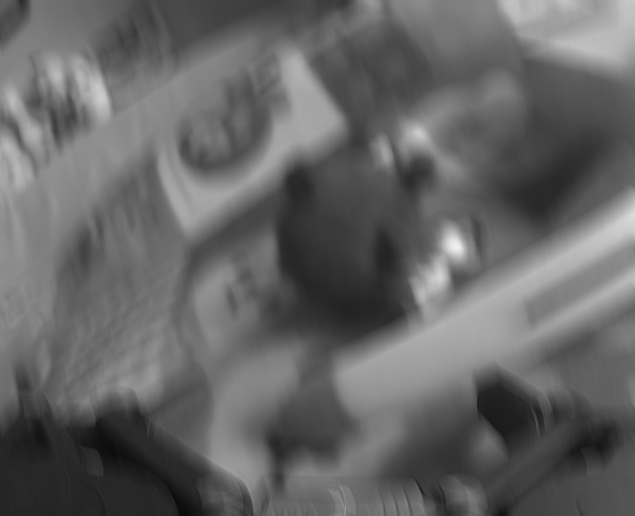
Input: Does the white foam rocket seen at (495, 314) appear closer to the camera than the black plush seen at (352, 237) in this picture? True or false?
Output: true
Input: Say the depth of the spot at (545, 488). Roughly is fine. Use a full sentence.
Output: The estimated depth of the spot at (545, 488) from the camera is 0.06 meters.
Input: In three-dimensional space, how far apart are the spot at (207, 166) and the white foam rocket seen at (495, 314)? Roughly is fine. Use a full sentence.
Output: The real-world distance between the spot at (207, 166) and the white foam rocket seen at (495, 314) is approximately 0.36 meters.
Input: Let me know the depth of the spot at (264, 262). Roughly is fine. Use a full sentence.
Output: Relative to the camera, the spot at (264, 262) sits at a depth of 0.32 meters.
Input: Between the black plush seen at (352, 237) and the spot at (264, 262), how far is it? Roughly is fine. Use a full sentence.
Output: The direct distance between the spot at (264, 262) and the black plush seen at (352, 237) works out to 0.14 meters.
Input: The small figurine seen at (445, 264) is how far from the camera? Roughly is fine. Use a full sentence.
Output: The distance between the lens and the small figurine seen at (445, 264) is 0.19 meters.
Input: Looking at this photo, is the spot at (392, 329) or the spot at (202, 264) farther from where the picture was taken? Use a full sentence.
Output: Between the spot at (392, 329) and the spot at (202, 264), the object deeper in the scene is the spot at (202, 264).
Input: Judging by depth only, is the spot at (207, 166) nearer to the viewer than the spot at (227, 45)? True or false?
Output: true
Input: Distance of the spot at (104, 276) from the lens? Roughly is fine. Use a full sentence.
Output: In camera coordinates, the spot at (104, 276) has a depth of 0.45 meters.
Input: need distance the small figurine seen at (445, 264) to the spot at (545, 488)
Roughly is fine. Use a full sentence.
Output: The distance from the small figurine seen at (445, 264) to the spot at (545, 488) is 0.14 meters.
